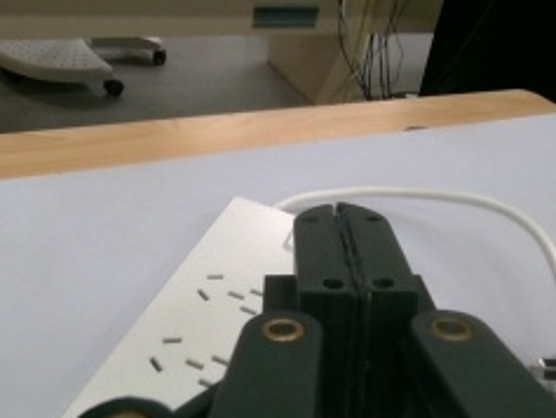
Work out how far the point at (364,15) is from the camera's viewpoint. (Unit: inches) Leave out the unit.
64.0

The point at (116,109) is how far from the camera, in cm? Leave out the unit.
173.0

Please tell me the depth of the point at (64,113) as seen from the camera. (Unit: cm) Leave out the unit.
166.4

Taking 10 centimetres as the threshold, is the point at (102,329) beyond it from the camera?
yes

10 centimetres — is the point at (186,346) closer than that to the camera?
no

